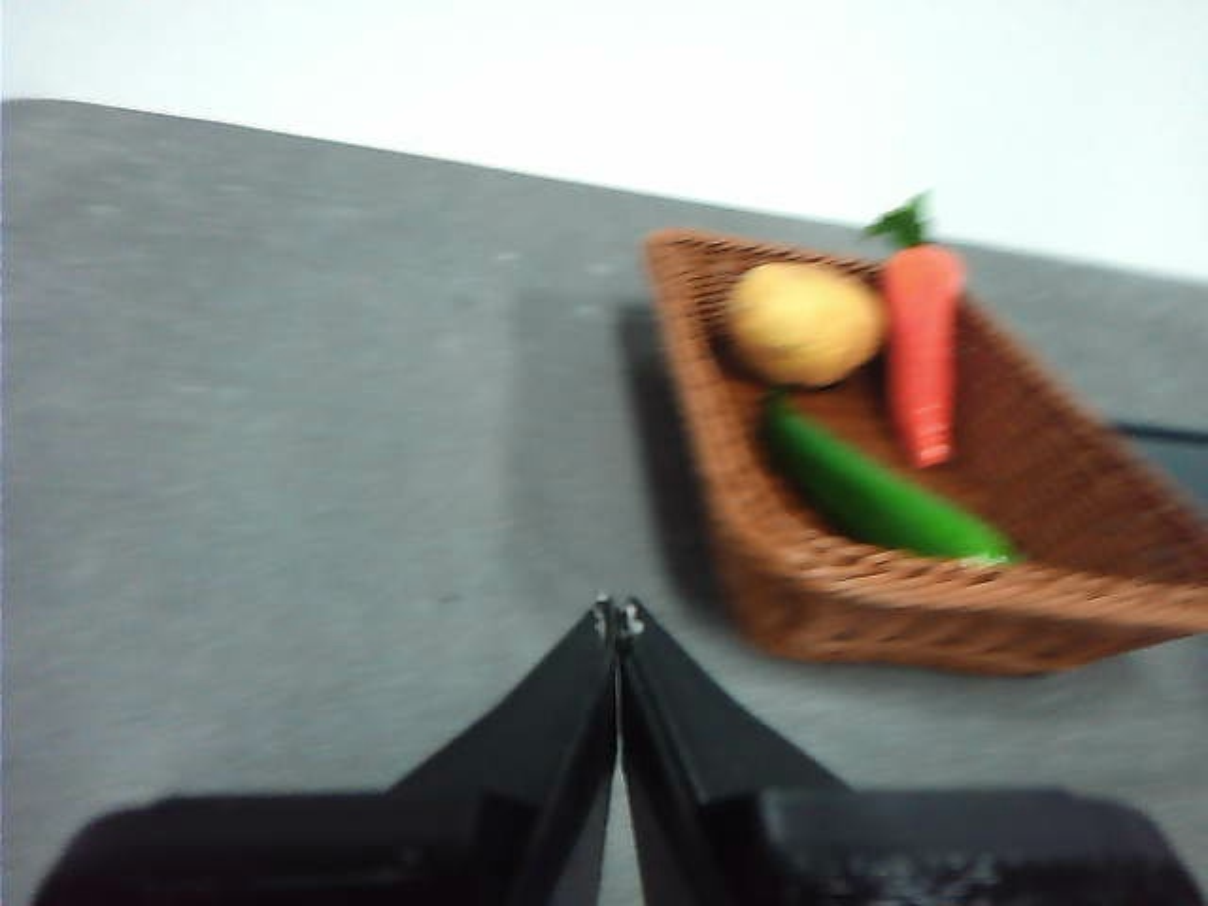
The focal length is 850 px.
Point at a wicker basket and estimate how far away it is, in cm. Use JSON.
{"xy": [888, 604], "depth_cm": 25.5}
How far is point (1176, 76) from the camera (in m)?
0.73
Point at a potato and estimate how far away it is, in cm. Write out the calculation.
Location: (806, 321)
Edges: (723, 320), (887, 331)
Size in pixels = √((887 − 723)² + (331 − 320)²) = 164 px
True size ≈ 8.4 cm
Distance from the camera = focal length × true size / size in pixels = 850 × 8.4 / 164 = 43.5 cm
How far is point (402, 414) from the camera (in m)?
0.38
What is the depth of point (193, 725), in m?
0.23
